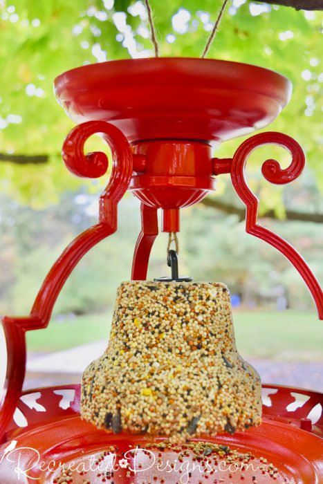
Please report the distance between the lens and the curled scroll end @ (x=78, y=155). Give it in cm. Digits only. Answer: 52.5
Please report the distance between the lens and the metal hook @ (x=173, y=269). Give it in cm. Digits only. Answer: 57.2
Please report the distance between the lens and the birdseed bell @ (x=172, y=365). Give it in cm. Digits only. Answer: 52.0
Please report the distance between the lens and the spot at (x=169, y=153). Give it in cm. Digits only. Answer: 56.2
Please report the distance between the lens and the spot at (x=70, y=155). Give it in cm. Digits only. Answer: 52.4
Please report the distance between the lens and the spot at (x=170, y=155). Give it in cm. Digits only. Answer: 56.2
